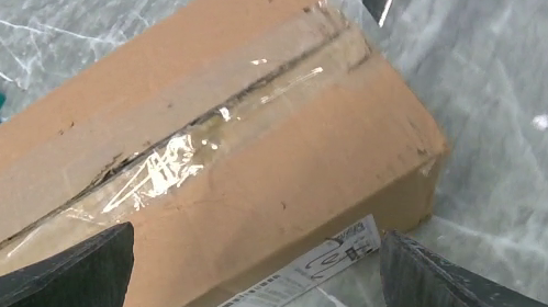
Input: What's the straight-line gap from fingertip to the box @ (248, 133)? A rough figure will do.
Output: 8 cm.
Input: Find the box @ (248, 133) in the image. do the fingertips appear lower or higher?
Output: Lower.
